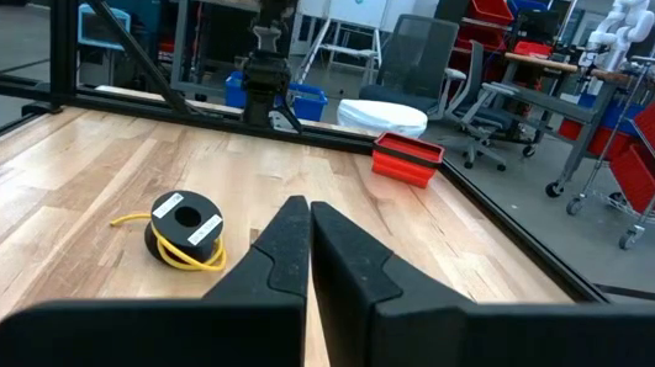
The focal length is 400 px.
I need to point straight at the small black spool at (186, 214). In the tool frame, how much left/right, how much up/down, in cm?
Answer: 9.3 to the left, 14.2 down
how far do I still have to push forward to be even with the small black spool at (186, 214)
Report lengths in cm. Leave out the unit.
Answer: 24.4
